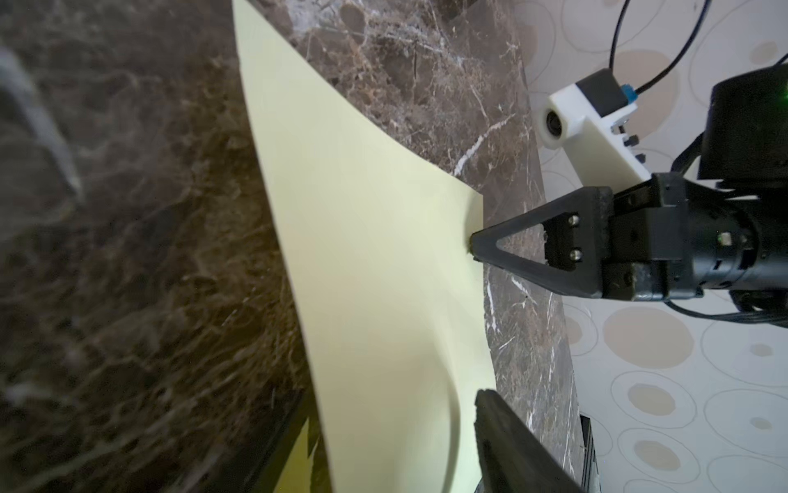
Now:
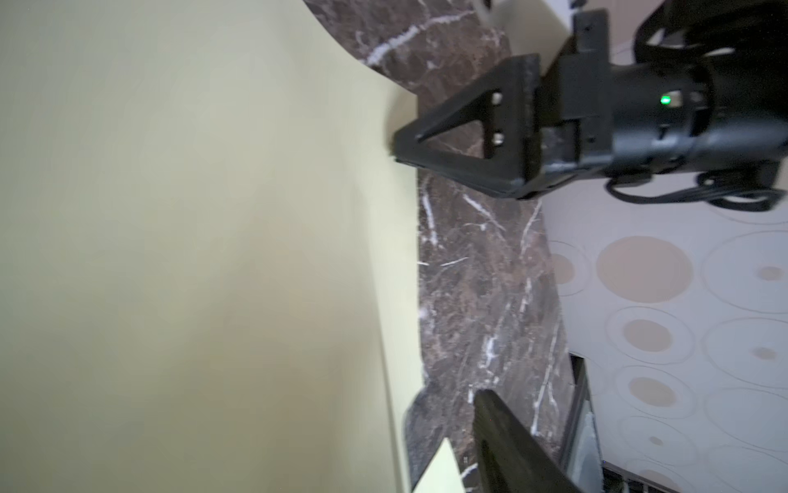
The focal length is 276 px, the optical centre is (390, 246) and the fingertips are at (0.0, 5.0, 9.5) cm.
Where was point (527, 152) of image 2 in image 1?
[605, 271]
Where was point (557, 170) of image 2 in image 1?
[645, 299]
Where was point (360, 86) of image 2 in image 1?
[450, 195]
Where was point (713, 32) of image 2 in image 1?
[746, 186]
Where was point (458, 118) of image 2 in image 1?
[533, 227]
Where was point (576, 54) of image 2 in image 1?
[660, 208]
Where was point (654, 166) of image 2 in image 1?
[706, 285]
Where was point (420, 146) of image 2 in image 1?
[501, 250]
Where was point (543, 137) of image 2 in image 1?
[634, 270]
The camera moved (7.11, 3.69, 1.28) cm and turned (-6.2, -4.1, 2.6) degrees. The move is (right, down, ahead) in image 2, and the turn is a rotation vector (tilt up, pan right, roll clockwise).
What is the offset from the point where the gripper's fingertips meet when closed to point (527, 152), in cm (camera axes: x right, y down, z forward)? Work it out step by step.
Same point in image 1: (605, 271)
Lens distortion: small
With the camera's turn undone = (605, 271) rotated by (6.2, 4.1, -2.6) degrees = (638, 231)
Parallax in x = 638 − 527 = 111 px
Pixels from centre = 638 − 390 = 248 px
Depth = (focal length × move right − pixels from centre × move ahead) / parallax = (276 × 7.11 − 248 × 1.28) / 111 = (1962.36 − 317.44) / 111 = 1644.92 / 111 = 14.8 cm
Right of the camera ≈ 7.3 cm
Down from the camera ≈ -4.7 cm
Offset = (right, down, depth) − fingertips = (7.3, -4.7, 14.8) − (0.0, 5.0, 9.5) = (7.3, -9.7, 5.3) cm
Between the fingers? no
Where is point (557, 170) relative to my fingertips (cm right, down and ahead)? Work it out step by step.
Same point in image 1: (645, 299)
Lens distortion: small
With the camera's turn undone = (645, 299) rotated by (6.2, 4.1, -2.6) degrees = (682, 259)
Parallax in x = 682 − 557 = 125 px
Pixels from centre = 682 − 390 = 292 px
Depth = (focal length × move right − pixels from centre × move ahead) / parallax = (276 × 7.11 − 292 × 1.28) / 125 = (1962.36 − 373.76) / 125 = 1588.6 / 125 = 12.7 cm
Right of the camera ≈ 7.7 cm
Down from the camera ≈ -3.3 cm
Offset = (right, down, depth) − fingertips = (7.7, -3.3, 12.7) − (0.0, 5.0, 9.5) = (7.7, -8.3, 3.2) cm
Between the fingers? no
